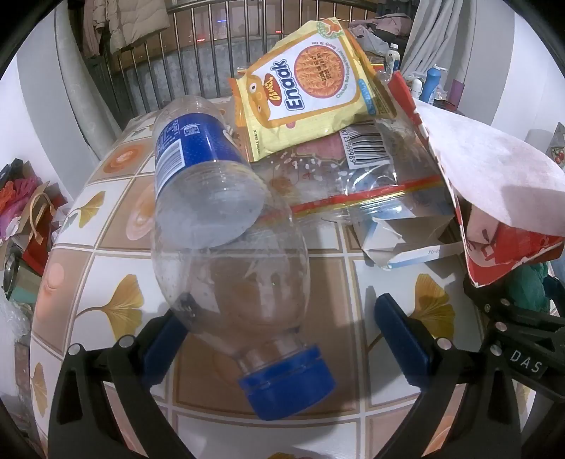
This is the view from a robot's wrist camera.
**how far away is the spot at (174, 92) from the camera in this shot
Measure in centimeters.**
Approximately 153.4 cm

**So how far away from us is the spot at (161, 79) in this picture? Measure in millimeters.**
Approximately 1378 mm

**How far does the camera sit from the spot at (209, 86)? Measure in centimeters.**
Approximately 159.0 cm

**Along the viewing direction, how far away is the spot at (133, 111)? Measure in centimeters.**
Approximately 152.4 cm

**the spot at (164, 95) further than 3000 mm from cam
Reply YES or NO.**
NO

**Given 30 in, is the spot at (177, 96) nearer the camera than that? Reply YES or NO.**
NO

